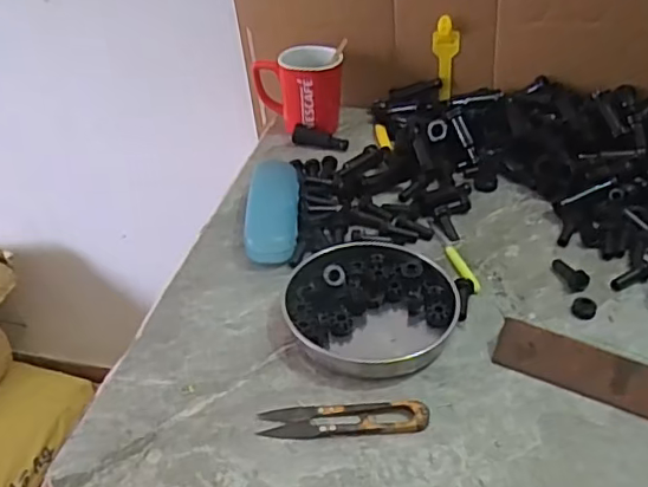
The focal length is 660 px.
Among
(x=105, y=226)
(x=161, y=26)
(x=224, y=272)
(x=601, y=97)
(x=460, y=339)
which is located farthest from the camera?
(x=105, y=226)

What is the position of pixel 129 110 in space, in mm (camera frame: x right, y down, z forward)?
(-321, -219, 1092)

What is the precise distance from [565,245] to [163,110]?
0.707 metres

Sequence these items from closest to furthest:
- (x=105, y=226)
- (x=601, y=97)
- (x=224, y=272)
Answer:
(x=224, y=272) → (x=601, y=97) → (x=105, y=226)

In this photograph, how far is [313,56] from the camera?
2.689 feet

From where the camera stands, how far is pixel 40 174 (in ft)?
3.803

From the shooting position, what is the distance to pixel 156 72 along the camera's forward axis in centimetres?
106.8

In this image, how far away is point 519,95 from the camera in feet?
2.619

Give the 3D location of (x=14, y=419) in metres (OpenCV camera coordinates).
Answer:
(-0.613, 0.348, 1.314)

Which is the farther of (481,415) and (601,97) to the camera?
(601,97)

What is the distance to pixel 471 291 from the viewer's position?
57.3 cm

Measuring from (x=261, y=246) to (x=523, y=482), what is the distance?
0.298 meters

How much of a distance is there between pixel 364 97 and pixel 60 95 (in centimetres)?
53.3

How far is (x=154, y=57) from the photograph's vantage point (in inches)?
41.70

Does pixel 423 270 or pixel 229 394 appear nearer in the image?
pixel 229 394

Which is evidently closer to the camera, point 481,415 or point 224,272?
point 481,415

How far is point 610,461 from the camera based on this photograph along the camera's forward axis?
0.443m

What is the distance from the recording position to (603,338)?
53.5 centimetres

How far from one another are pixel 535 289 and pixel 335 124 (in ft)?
1.225

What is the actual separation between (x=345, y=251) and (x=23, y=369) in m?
1.091

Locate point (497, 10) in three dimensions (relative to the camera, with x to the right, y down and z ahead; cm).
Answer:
(20.8, -28.0, 79.4)

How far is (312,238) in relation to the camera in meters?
0.638

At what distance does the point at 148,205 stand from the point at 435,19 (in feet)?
1.913
